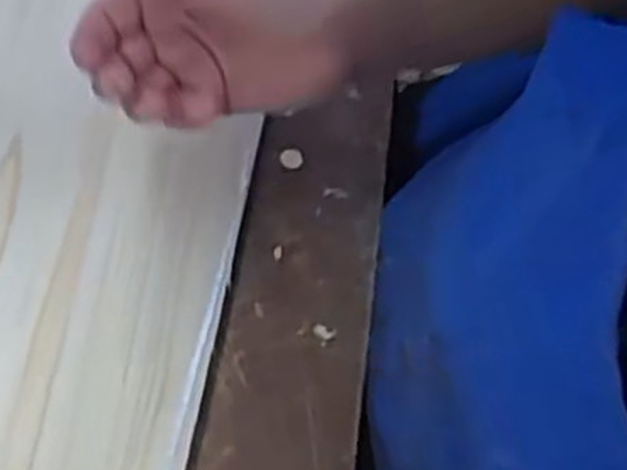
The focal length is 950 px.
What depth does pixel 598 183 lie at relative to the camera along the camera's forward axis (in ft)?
1.02

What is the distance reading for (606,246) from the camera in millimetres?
298

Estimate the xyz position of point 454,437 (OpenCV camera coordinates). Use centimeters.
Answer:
(5.1, 7.8, 40.8)

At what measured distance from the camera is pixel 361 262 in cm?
54.4

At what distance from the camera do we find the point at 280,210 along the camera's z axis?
0.54 metres

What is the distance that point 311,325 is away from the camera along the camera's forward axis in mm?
521

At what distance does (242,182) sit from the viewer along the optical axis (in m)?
0.53

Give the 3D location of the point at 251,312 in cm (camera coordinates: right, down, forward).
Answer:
(-3.5, 4.1, 51.4)

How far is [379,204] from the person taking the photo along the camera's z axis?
55.3cm

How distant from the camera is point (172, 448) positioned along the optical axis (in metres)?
0.48

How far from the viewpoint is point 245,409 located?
0.49 meters
